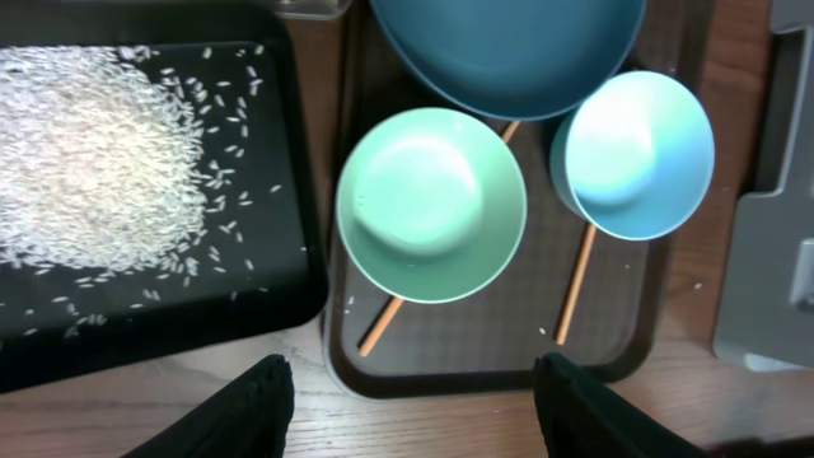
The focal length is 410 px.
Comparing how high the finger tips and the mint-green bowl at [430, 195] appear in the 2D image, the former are lower.
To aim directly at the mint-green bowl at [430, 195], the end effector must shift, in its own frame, down.
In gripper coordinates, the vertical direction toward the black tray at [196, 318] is down.
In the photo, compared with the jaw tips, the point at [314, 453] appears lower.
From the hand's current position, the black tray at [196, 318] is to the left.
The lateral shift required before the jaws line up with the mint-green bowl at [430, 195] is 1.5cm right.
